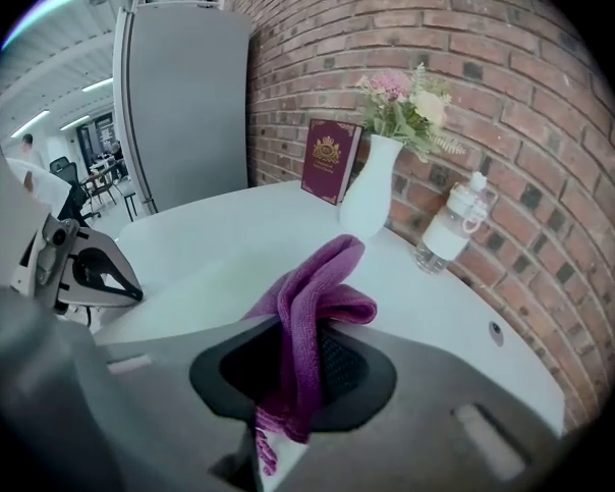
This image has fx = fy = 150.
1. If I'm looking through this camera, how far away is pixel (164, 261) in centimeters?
21.2cm
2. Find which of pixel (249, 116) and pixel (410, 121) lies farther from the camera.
Pixel (249, 116)
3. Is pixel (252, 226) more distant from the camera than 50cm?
No
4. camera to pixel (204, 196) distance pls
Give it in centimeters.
64.7cm
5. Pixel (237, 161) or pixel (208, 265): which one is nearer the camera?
Pixel (208, 265)
